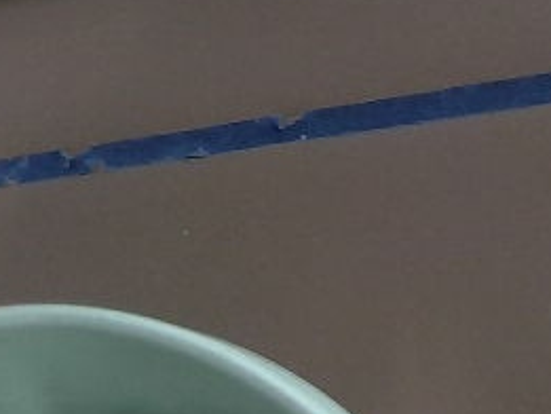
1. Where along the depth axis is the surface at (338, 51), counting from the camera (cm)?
32.6 cm
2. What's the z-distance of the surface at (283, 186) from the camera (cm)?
32.9 cm
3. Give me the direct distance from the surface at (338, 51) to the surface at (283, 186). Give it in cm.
4.9 cm
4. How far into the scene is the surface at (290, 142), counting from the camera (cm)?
33.0 cm
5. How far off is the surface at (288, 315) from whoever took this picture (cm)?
32.4 cm
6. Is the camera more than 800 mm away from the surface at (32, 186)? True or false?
false
